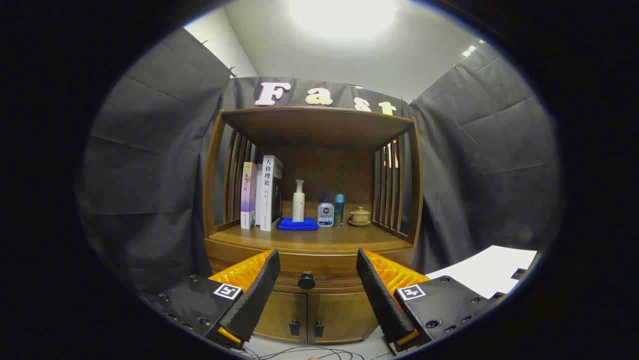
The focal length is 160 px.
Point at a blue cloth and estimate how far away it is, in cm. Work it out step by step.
Position in the image: (307, 225)
Edge pixels: (279, 224), (316, 224)
Size in pixels = 316 - 279 = 37 px
Actual size ~ 12.3 cm
Depth = focal length * actual size / size in pixels = 160 * 12.3 / 37 = 53.2 cm
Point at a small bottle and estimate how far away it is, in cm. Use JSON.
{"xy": [340, 199], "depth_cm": 59.8}
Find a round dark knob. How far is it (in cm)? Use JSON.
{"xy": [307, 283], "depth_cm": 28.3}
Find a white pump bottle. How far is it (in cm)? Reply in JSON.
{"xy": [298, 195], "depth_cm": 58.8}
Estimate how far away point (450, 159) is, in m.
0.926
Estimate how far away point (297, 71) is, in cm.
163.6
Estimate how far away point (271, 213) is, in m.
0.498
